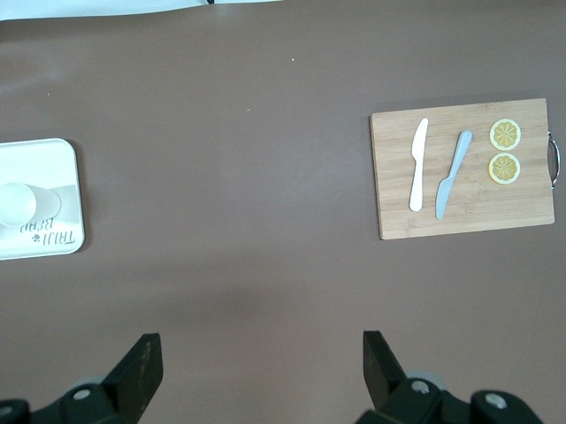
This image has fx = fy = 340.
Q: What depth does the camera see the surface at x=416, y=300 at (centimeters)?
A: 65.2 cm
Q: how far is the surface at x=286, y=142 from the surface at x=244, y=38 in real life
(Unit: centimeters)
A: 21.1 cm
Q: How far from the camera would you say the surface at x=113, y=19 is (centimeters)?
A: 64.0 cm
Q: What's the camera's distance to the surface at x=297, y=391 (centimeters)?
A: 65.8 cm
Q: distance from camera to the surface at x=286, y=142 (centimeters)?
A: 64.5 cm
Q: What's the camera depth reading for the surface at x=244, y=38 (centimeters)?
A: 64.0 cm
